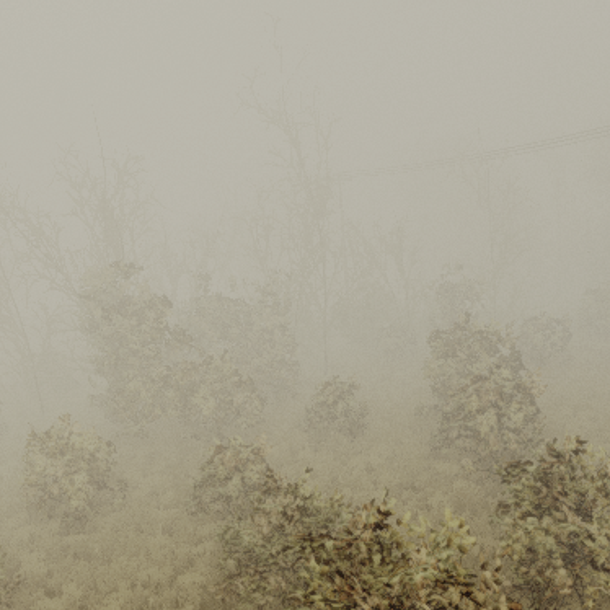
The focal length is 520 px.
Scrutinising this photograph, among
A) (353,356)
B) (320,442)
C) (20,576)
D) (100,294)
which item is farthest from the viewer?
(353,356)

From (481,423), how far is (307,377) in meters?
14.5

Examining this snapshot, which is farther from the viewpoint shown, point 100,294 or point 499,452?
point 100,294

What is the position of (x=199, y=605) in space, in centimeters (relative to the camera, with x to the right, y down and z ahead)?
(-192, 553, 873)

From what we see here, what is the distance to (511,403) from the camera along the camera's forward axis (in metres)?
14.1

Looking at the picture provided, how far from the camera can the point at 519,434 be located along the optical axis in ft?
43.7

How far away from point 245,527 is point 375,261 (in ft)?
81.9

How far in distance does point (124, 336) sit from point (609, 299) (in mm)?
27716

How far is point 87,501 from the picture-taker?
11.8m

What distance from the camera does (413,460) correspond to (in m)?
14.0

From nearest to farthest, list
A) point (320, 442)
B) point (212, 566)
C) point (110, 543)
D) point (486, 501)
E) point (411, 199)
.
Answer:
point (212, 566), point (110, 543), point (486, 501), point (320, 442), point (411, 199)

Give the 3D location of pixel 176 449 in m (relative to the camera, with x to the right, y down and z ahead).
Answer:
(-4.27, 4.86, 16.55)

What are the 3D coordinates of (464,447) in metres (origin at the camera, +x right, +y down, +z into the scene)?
(4.12, 3.81, 13.52)

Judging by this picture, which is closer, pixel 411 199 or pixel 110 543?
pixel 110 543

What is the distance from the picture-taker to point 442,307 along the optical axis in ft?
89.3

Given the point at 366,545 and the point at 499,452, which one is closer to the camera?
the point at 366,545

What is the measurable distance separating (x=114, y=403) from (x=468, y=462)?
440 inches

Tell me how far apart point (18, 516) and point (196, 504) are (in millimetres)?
4433

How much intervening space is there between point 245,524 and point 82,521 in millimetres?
5637

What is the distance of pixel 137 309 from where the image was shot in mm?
16586

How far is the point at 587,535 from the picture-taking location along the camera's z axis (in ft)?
24.0

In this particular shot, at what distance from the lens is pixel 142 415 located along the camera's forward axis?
1708 cm
